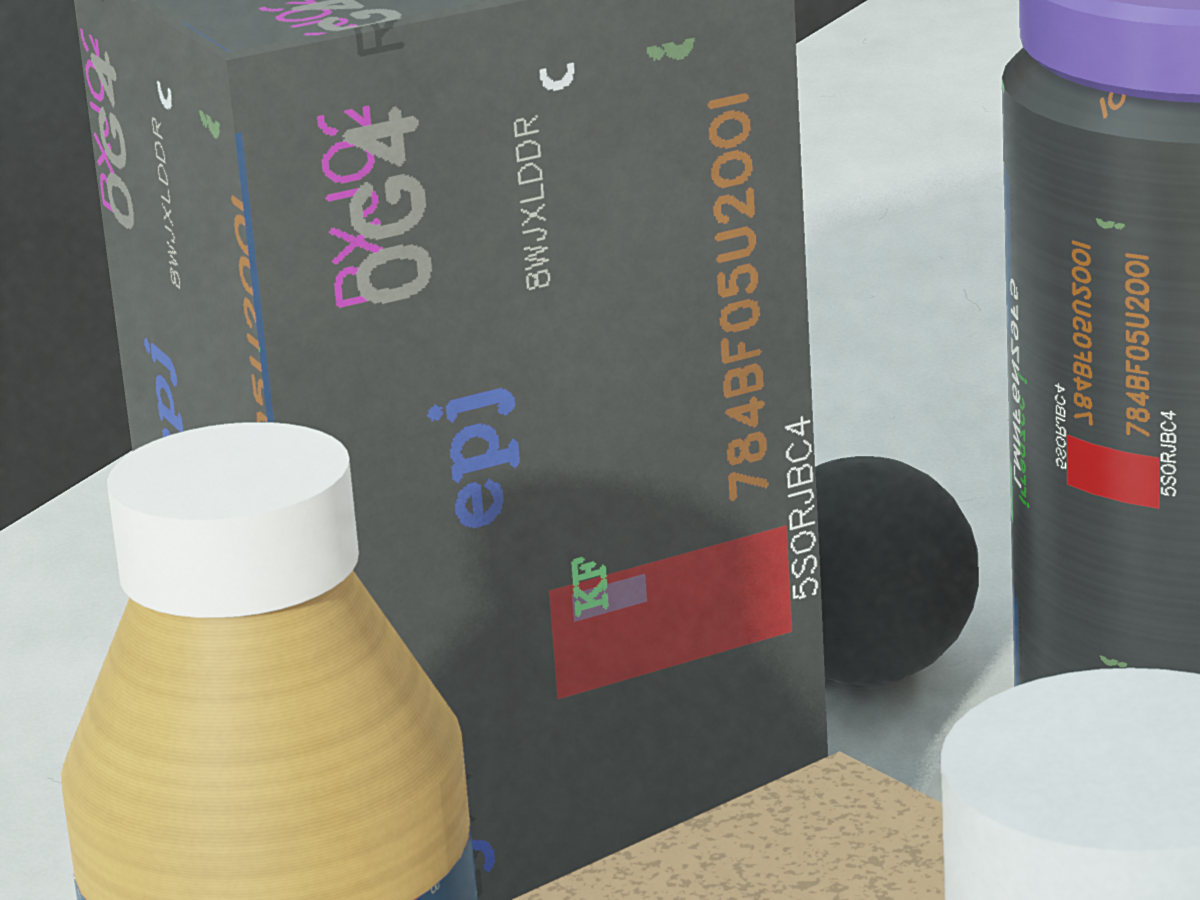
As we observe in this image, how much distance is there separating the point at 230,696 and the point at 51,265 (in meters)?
0.518

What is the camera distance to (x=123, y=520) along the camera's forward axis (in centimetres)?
42.0

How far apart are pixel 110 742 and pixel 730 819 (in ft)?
0.269

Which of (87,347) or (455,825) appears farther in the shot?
(87,347)

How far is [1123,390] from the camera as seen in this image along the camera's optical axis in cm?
55.8

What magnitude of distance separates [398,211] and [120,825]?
0.385 ft

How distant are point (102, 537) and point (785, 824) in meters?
0.314

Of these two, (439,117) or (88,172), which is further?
(88,172)

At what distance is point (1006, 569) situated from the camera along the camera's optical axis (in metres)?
0.688

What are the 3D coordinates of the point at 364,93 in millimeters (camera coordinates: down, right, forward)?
(-51, -34, 495)

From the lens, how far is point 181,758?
421 millimetres

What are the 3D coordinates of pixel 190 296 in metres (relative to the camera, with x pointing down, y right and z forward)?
(-0.023, -0.062, 0.524)

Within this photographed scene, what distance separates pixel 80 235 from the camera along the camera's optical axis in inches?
36.61

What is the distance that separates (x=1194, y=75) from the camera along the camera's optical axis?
53.5 cm

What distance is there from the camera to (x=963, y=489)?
72.5cm

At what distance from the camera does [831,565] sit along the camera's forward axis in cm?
62.2
